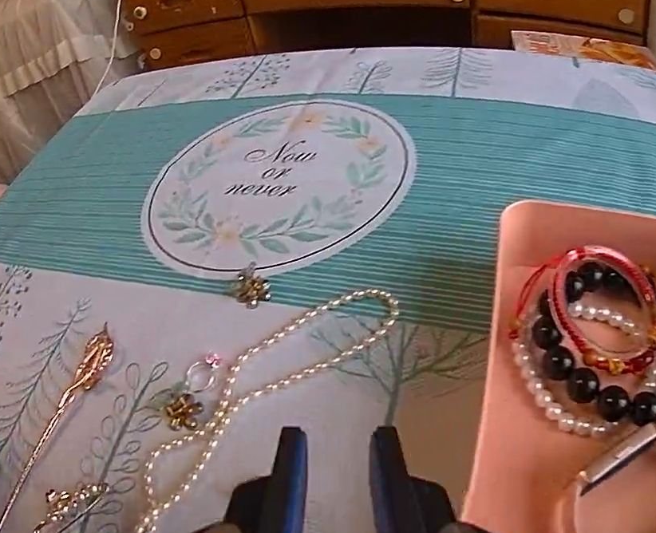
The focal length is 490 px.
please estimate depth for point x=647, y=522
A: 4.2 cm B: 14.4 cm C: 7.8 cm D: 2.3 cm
B

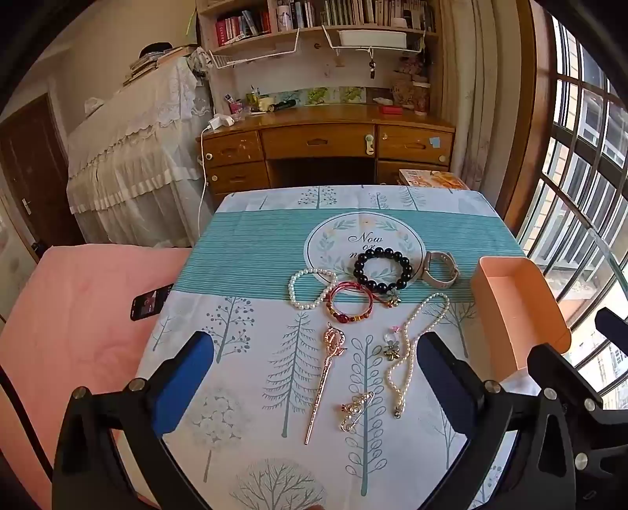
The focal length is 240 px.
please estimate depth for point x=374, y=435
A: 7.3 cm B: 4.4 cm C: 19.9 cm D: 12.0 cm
C

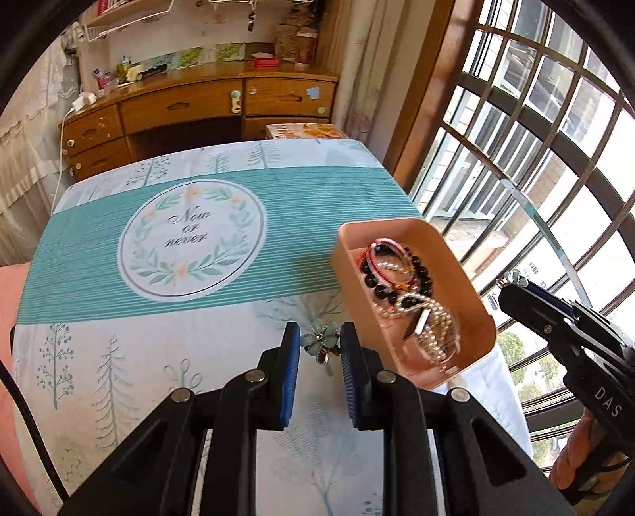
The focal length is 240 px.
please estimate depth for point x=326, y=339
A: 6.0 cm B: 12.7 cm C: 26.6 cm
B

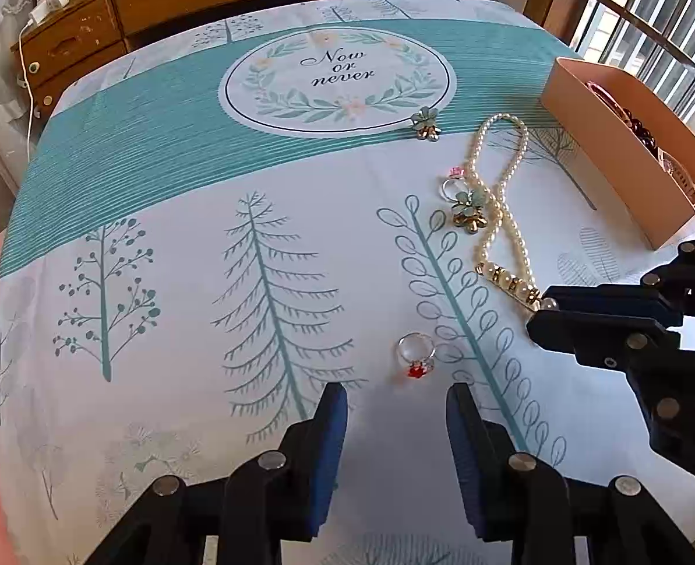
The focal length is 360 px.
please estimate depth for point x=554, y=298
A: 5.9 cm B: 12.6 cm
B

